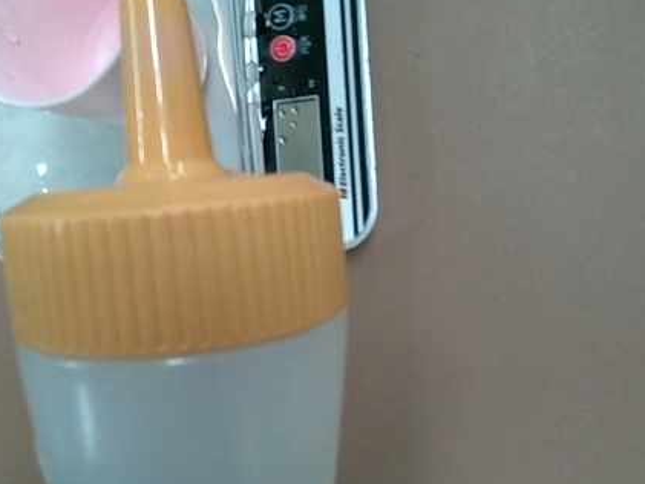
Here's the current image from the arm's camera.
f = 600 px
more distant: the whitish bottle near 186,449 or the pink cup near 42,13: pink cup
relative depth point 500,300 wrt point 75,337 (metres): 0.21
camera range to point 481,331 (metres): 0.28
